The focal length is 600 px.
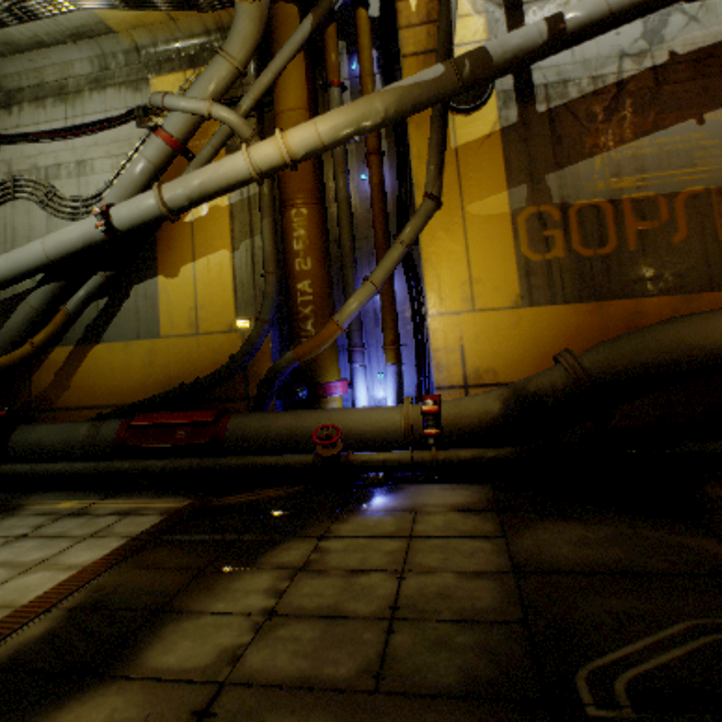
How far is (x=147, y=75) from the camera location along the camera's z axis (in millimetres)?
9378

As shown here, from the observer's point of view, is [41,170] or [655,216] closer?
[655,216]

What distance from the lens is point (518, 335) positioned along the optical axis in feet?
28.6

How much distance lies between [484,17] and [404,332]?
16.2 feet

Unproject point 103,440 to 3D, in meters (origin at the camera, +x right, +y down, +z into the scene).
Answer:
(-3.66, 1.07, 8.35)

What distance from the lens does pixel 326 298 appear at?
8.98 m

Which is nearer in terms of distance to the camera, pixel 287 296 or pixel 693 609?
pixel 693 609

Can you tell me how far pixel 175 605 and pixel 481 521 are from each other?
106 inches

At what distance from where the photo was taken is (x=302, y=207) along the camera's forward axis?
8821 millimetres

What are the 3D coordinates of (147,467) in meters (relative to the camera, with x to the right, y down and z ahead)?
(-2.79, 1.34, 7.81)

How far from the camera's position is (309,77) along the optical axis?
888cm

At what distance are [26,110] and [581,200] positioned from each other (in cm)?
952

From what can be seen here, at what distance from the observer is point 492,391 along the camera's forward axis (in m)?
7.79

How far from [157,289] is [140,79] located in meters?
3.71

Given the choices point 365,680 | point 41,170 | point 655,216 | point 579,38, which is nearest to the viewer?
point 365,680

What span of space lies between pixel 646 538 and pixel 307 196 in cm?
618

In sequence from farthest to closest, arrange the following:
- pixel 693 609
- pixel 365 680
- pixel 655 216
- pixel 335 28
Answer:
pixel 335 28
pixel 655 216
pixel 693 609
pixel 365 680

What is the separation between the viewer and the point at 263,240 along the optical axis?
8.94 metres

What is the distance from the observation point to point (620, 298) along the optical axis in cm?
849

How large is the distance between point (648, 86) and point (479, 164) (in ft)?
8.23

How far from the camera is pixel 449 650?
11.1ft

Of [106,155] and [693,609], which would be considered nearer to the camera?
[693,609]

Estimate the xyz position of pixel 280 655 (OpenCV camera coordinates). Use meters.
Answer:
(-0.45, 1.52, 3.39)
